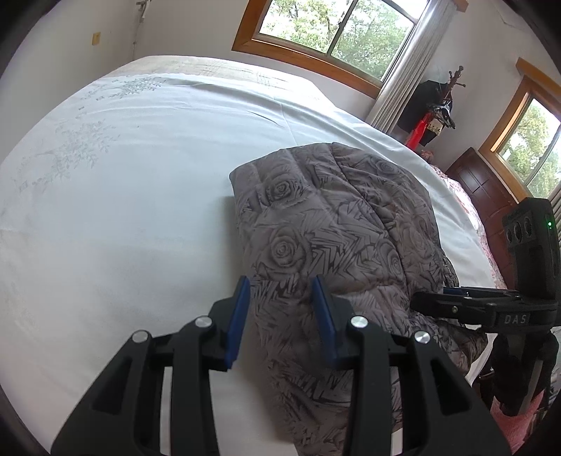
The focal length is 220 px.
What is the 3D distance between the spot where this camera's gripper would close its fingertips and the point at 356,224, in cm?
6.2

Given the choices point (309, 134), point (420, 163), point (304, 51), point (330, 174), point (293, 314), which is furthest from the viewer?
point (304, 51)

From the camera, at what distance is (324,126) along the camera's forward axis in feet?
1.61

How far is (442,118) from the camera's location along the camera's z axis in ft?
5.26

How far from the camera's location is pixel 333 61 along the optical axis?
4.905 feet

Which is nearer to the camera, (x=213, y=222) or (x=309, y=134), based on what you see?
(x=213, y=222)

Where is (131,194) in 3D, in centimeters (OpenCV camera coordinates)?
(-17.6, -4.2, 20.8)

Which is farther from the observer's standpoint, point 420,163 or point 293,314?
point 420,163

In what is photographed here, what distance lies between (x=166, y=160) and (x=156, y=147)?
43 mm

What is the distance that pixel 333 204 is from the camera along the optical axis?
0.14m

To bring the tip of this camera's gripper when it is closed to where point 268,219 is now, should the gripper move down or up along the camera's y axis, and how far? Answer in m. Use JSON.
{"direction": "up", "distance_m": 0.042}

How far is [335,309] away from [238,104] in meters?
0.50

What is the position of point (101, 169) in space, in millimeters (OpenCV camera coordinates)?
(-250, -85, 213)

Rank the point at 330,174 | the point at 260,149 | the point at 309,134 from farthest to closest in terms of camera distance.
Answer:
1. the point at 309,134
2. the point at 260,149
3. the point at 330,174

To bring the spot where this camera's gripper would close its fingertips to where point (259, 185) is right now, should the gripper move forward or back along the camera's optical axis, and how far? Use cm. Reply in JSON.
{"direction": "forward", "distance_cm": 3.5}

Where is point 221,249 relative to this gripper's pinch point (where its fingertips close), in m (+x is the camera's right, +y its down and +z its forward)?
(-0.058, -0.016, 0.073)

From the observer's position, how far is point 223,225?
22.1 cm

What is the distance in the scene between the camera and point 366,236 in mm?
128

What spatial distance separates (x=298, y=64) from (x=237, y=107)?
1.57 m

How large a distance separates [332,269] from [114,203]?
241 millimetres

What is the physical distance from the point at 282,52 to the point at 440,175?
2.02 metres

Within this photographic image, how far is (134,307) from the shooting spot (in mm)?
142

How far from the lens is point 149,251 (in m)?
0.18

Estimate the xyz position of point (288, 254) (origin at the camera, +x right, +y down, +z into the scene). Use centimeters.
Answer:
(0.5, 1.4, 12.4)

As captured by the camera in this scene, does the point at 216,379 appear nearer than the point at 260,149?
Yes

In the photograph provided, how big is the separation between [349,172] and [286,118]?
14.21 inches

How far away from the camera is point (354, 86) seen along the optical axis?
1649 millimetres
